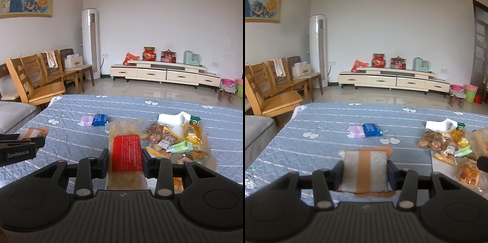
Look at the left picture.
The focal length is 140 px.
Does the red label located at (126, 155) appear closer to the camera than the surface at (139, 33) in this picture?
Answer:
yep
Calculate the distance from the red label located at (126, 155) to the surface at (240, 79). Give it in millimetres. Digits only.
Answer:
3055
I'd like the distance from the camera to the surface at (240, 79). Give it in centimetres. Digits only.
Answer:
191
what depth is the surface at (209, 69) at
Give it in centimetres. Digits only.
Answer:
219
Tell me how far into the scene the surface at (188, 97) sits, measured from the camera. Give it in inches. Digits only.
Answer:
77
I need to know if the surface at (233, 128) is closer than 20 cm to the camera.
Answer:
nope
